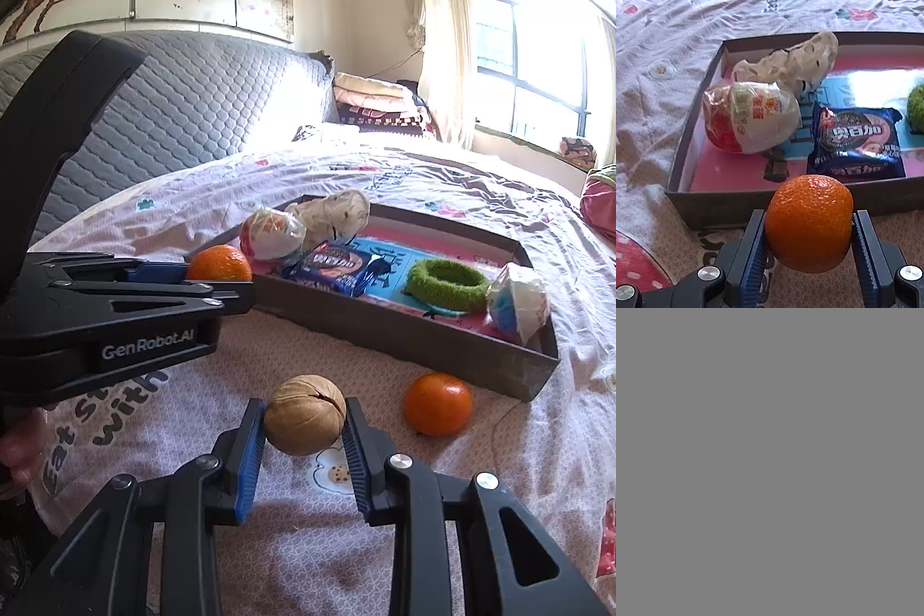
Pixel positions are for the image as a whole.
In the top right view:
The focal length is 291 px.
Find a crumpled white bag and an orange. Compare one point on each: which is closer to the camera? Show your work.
Crumpled white bag: pixel (795, 58), depth ≈ 23.6 cm
Orange: pixel (808, 223), depth ≈ 10.1 cm
Compare the depths: 10.1 < 23.6
Answer: orange
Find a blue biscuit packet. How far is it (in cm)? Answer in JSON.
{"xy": [855, 143], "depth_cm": 19.4}
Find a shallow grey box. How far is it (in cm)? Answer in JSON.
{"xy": [911, 197], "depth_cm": 17.5}
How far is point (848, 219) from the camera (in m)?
0.108
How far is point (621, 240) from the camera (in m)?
0.152
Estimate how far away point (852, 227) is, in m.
0.110
